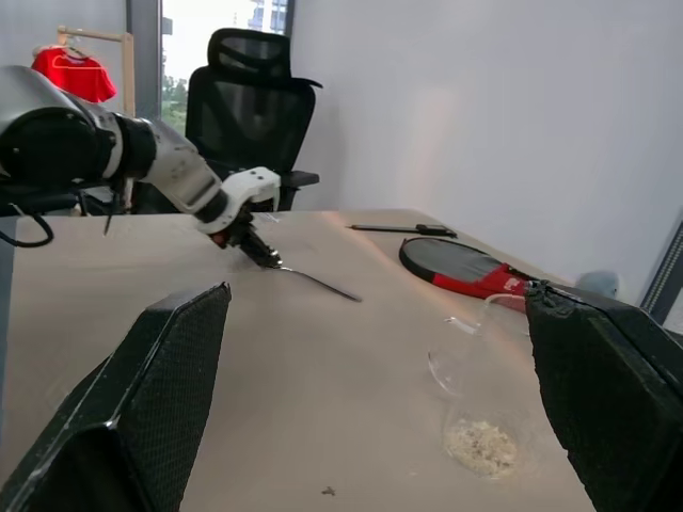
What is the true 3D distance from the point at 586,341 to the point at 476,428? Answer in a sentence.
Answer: Measured in 3D, the distance from the point at 586,341 to the point at 476,428 is 32.6 cm.
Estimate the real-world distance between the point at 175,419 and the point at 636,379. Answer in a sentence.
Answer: As the crow flies, the point at 175,419 to the point at 636,379 is 7.2 cm.
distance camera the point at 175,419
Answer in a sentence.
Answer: From the lens, the point at 175,419 is about 6.9 cm away.
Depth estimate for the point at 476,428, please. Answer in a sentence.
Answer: In camera coordinates, the point at 476,428 has a depth of 35.9 cm.
